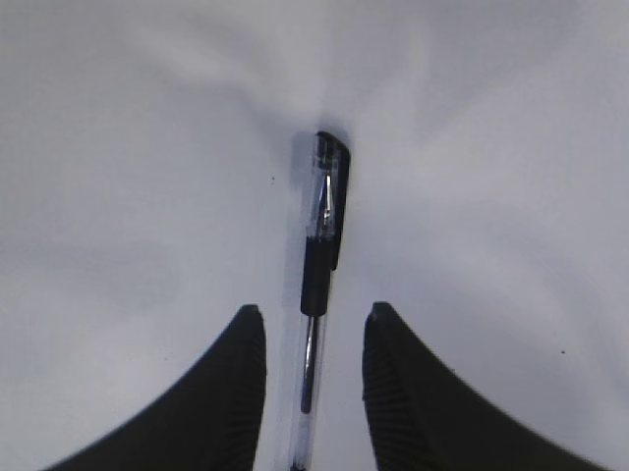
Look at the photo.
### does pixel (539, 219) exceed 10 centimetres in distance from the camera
yes

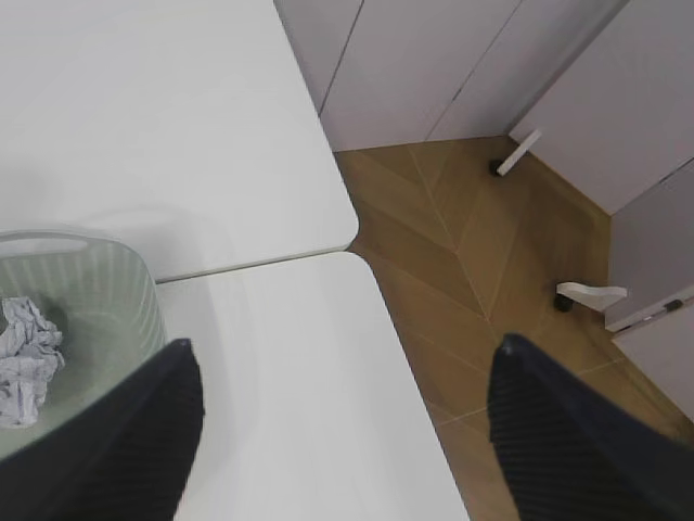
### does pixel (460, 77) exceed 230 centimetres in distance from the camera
no

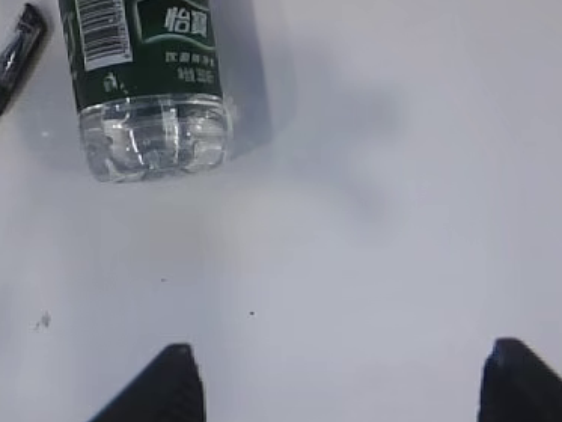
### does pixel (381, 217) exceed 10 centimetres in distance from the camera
yes

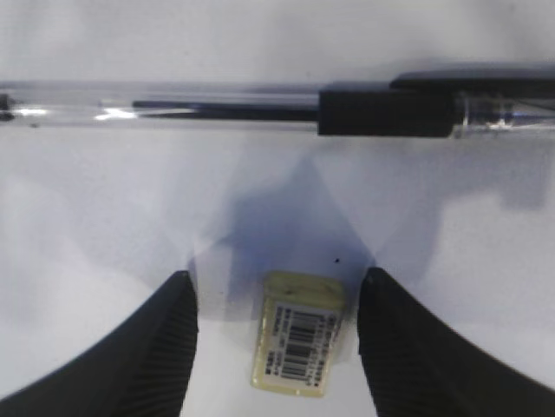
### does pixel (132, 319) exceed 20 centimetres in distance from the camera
no

